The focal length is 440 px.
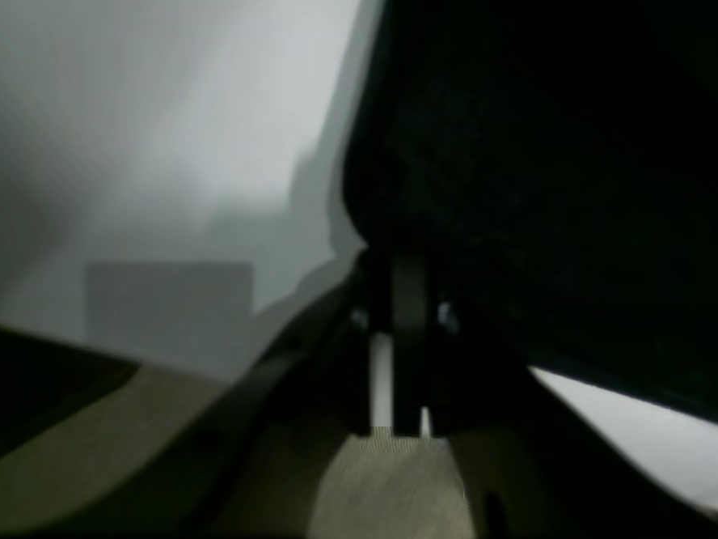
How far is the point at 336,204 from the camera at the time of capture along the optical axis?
0.12m

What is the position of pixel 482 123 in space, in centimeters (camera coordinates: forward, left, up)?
(11.8, -3.4, 4.0)

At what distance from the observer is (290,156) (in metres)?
0.12

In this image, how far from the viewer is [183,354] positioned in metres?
0.14

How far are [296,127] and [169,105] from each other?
0.110 feet

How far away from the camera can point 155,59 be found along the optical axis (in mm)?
118

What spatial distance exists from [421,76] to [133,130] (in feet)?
0.25

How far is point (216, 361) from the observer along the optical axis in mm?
134

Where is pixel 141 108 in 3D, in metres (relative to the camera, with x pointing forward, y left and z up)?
(0.121, 0.057, 0.042)

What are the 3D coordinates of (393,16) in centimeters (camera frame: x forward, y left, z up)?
(11.1, -0.9, 6.3)

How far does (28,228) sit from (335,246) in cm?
8.7

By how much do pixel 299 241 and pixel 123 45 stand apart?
0.07 metres

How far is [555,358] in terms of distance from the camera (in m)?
0.12

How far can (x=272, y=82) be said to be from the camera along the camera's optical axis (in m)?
0.12

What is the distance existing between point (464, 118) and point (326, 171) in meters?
0.04

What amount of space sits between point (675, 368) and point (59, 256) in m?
0.18

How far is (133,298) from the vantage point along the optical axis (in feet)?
0.43

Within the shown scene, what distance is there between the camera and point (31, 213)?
0.13m
